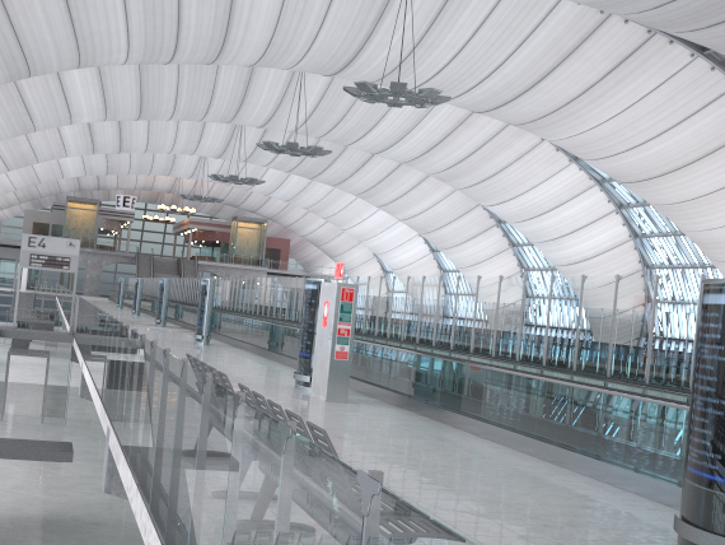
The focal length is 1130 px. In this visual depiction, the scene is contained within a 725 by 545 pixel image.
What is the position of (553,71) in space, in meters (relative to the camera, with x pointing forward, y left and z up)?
(47.81, -8.07, 8.44)

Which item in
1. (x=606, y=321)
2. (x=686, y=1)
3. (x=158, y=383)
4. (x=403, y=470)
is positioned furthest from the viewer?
(x=686, y=1)

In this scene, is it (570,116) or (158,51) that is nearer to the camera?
(158,51)

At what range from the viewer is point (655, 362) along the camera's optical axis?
1337 centimetres

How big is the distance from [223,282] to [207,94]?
63.1 feet

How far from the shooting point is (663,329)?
43.6ft

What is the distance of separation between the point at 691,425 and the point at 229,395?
4.07 metres

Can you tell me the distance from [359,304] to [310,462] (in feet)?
75.7

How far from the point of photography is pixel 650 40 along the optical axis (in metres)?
45.6

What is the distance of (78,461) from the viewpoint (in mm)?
40244

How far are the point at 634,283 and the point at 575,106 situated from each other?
122ft

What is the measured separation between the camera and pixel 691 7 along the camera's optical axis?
112ft

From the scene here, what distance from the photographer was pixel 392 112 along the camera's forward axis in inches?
2545

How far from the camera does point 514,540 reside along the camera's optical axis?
757 centimetres

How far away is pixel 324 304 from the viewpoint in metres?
17.7

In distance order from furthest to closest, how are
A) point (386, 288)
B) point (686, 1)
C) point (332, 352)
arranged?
point (686, 1) > point (386, 288) > point (332, 352)

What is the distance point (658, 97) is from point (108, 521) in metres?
29.9

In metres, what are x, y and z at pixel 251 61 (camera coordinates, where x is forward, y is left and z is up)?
(49.88, 4.91, 9.26)

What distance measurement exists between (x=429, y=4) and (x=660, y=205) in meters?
18.1

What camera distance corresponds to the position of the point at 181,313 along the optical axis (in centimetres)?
4739

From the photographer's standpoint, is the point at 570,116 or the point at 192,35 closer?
the point at 192,35

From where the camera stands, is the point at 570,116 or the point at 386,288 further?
the point at 570,116

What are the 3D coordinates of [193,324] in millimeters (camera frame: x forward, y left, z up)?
(43038, 6441, -1973)
